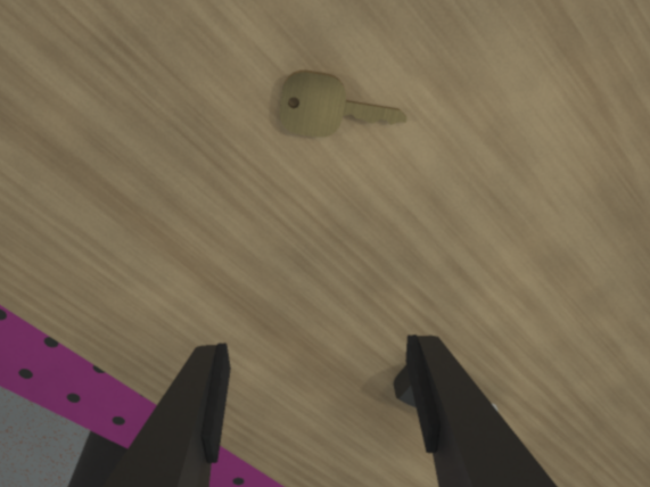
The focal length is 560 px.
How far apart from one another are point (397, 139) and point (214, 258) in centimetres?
8.7

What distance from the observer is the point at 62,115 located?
0.643 ft

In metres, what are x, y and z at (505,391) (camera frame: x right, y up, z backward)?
(0.087, -0.071, -0.272)

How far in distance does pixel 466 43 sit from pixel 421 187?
5.4 centimetres

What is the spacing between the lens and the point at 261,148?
205 mm

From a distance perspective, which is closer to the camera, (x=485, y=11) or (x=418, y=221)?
(x=485, y=11)

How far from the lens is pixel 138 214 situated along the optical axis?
21.7 centimetres

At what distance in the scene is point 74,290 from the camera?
233 millimetres

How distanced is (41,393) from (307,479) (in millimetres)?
140

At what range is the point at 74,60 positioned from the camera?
0.613 feet

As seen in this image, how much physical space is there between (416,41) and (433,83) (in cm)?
1.6

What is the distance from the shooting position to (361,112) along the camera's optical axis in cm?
19.7

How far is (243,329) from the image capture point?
0.247 meters

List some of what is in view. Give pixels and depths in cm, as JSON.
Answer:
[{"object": "key", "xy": [326, 105], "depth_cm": 19.5}]

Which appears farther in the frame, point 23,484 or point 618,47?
point 23,484

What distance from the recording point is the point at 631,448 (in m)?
0.297

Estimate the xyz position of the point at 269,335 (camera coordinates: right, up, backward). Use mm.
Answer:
(-25, -40, -249)

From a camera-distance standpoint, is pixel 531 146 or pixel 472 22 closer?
pixel 472 22
